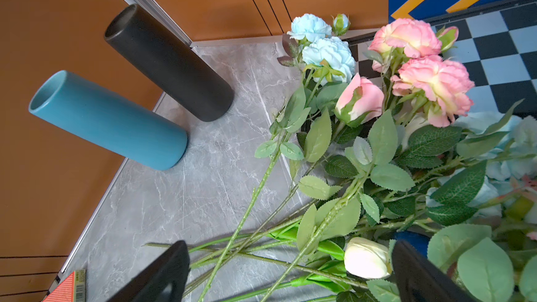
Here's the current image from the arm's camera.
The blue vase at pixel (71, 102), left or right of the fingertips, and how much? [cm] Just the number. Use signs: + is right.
-31
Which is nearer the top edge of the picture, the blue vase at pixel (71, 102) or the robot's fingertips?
the blue vase at pixel (71, 102)
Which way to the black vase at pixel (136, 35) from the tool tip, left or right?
left
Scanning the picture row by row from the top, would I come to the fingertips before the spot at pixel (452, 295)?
yes
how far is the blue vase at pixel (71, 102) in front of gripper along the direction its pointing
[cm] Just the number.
21
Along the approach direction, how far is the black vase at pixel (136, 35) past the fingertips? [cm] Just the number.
26
